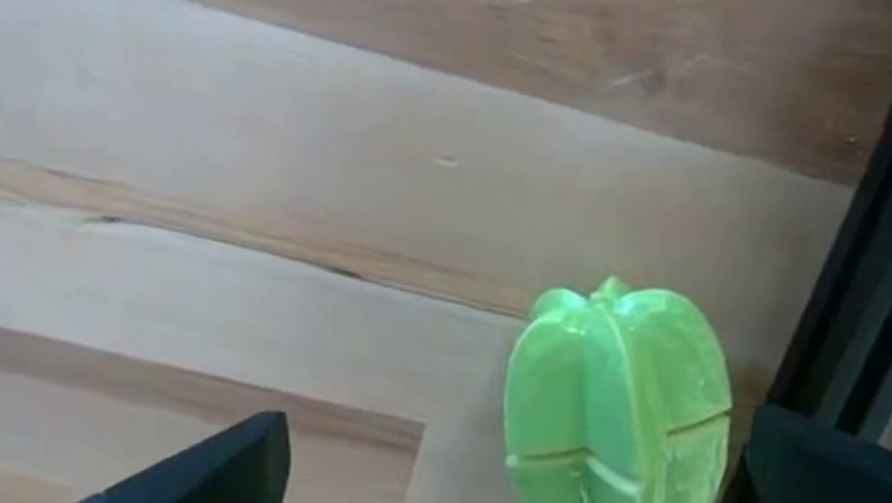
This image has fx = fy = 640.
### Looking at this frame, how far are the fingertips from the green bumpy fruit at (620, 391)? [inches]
roughly 1.3 in

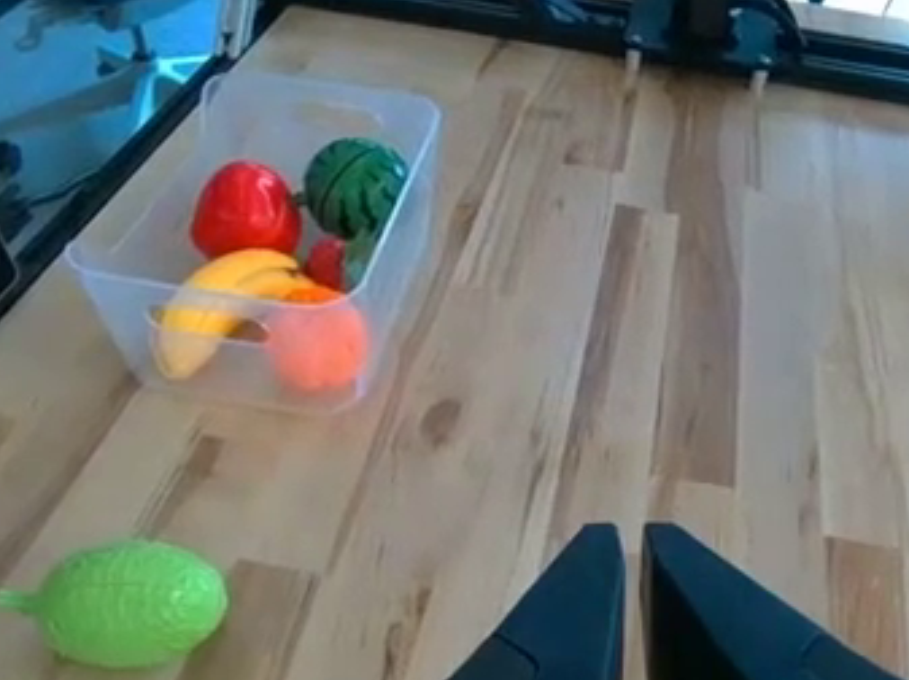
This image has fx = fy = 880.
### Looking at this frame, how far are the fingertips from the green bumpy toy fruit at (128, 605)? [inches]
roughly 10.9 in

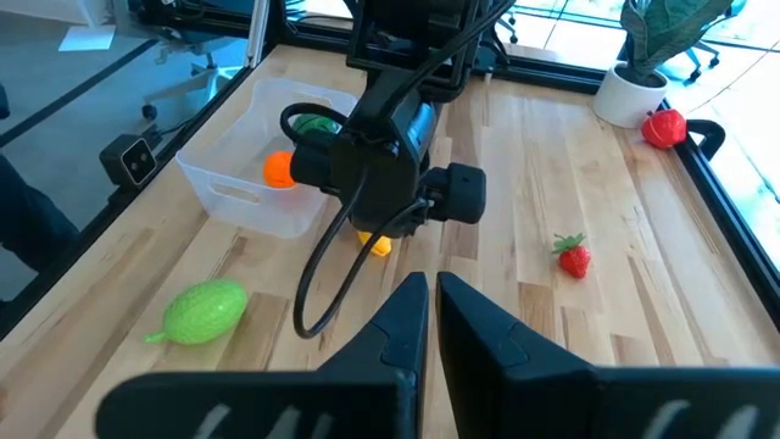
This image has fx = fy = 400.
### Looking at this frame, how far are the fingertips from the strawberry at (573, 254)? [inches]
roughly 14.7 in

